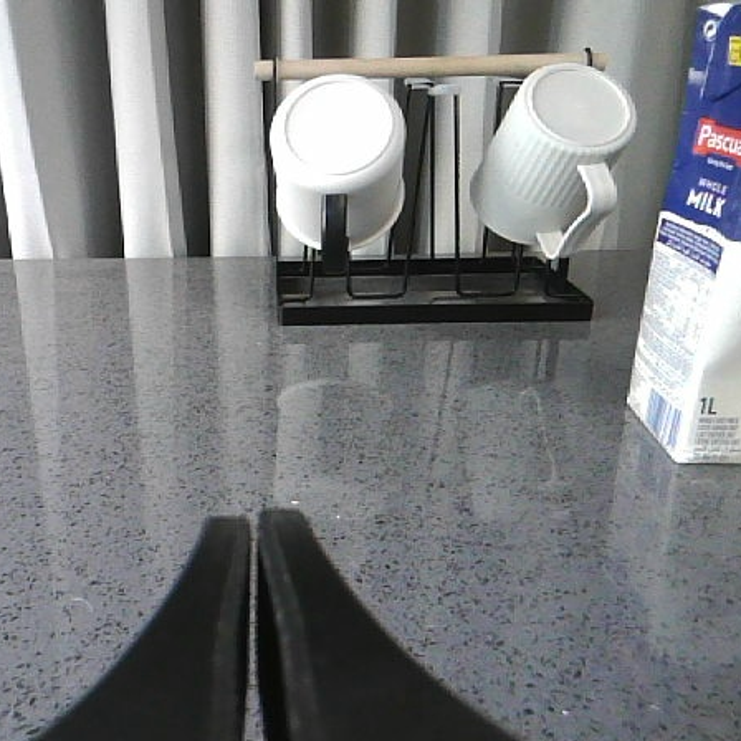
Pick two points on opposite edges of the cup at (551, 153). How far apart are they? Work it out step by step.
Real size ≈ 8.3 cm
Endpoints: (498, 129), (613, 183)
Size in pixels = √((613 - 498)² + (183 - 129)²) = 127 px
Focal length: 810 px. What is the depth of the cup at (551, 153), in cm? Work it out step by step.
Distance from the camera = focal length · real size / size in pixels = 810 · 8.3 / 127 = 52.9 cm
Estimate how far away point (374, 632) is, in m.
0.080
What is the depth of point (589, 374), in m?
0.488
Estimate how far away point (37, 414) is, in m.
0.450
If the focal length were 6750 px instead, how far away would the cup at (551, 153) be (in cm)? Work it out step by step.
Distance from the camera = focal length · real size / size in pixels = 6750 · 8.3 / 127 = 441.1 cm
